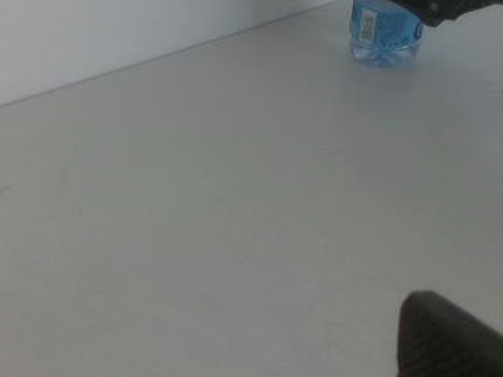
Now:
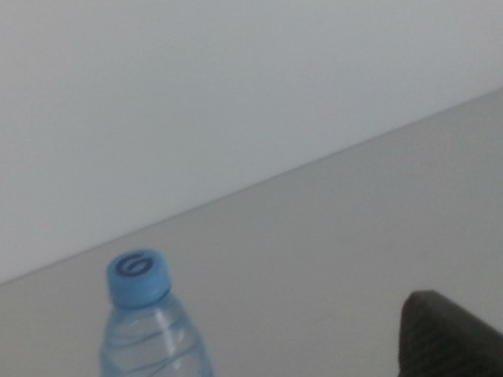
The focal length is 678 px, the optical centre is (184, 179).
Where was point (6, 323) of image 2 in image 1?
[31, 144]
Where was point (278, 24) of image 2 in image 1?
out of view
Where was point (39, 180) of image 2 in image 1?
[64, 6]
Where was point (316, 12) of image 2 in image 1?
out of view
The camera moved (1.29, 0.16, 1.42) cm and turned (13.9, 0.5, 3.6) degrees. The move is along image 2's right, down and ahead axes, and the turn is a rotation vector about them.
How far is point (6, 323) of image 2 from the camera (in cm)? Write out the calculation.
Same point in image 1: (31, 144)
Lens distortion: small
With the camera's turn undone = (31, 144) rotated by (-13.9, -0.5, -3.6) degrees = (25, 320)
Shift in x = 25 - 6 = 19 px
Pixels from centre = 25 - 184 = -159 px
Depth = (focal length × move right - pixels from centre × move ahead) / shift = (678 × 1.29 - (-159) × 1.42) / 19 = (874.62 - (-225.78)) / 19 = 1100.4 / 19 = 57.9 cm
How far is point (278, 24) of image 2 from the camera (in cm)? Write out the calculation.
Same point in image 1: out of view, so can't triangulate
Estimated depth ≈ 66.0 cm
